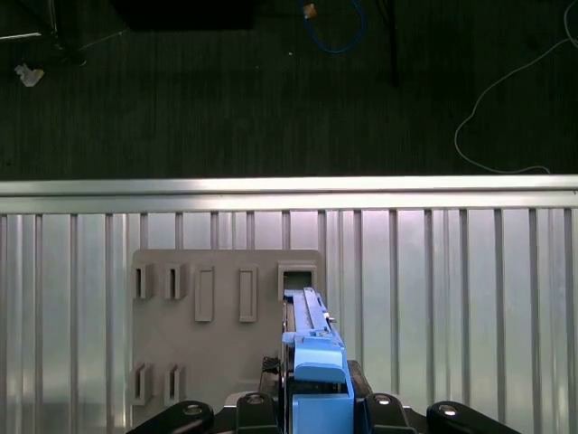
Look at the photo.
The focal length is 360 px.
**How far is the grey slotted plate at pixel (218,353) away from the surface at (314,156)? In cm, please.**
92.9

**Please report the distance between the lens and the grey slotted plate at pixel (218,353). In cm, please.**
38.7

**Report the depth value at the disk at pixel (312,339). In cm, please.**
13.5

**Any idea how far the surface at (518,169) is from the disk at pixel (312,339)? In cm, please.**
137.1

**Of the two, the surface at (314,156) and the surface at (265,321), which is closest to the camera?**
surface at (265,321)

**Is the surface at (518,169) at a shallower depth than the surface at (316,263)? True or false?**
False.

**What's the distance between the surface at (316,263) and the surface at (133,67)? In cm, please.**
117.2

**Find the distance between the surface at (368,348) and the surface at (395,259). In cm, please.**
10.4

